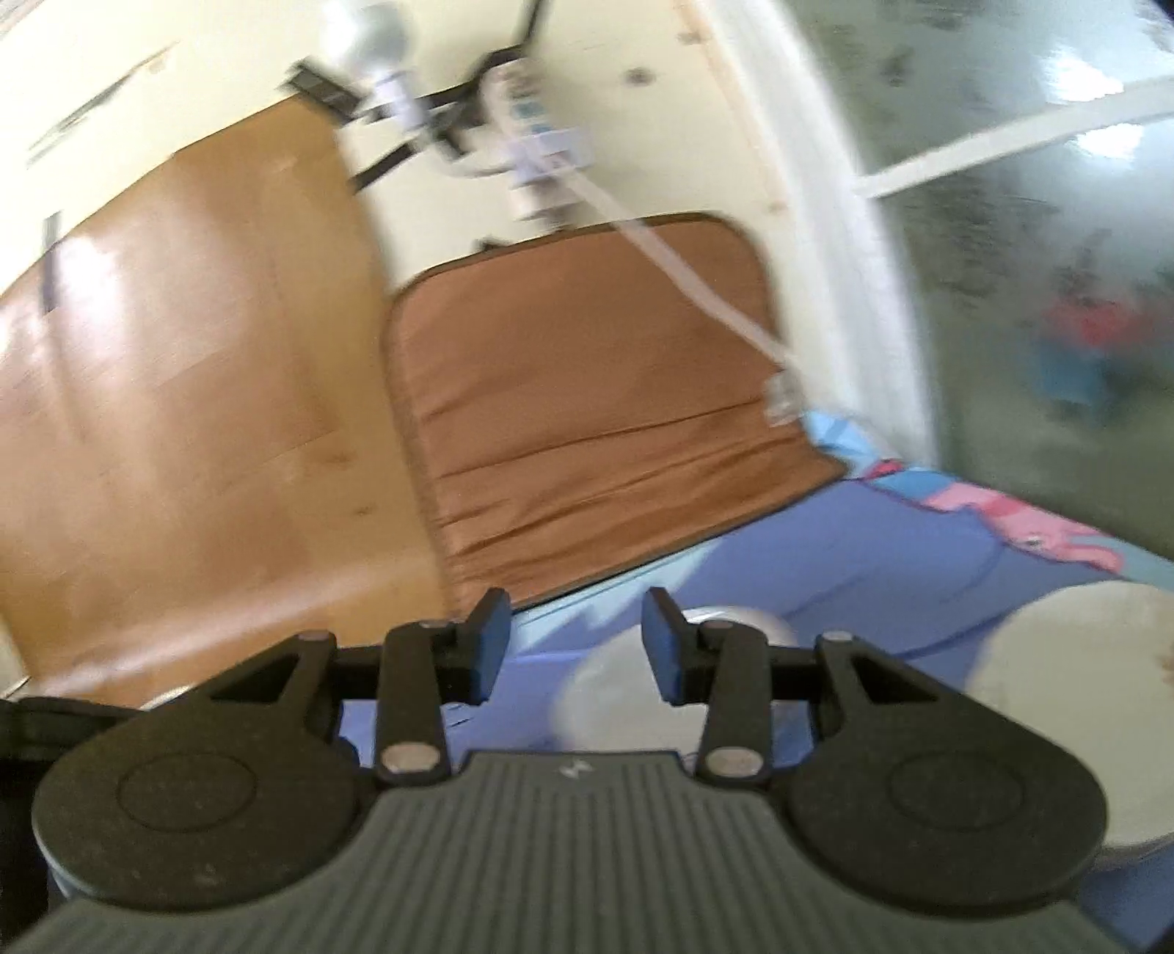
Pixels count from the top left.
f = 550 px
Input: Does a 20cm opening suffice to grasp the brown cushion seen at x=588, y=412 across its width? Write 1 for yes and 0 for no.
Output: 0
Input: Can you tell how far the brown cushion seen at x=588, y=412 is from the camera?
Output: 0.503m.
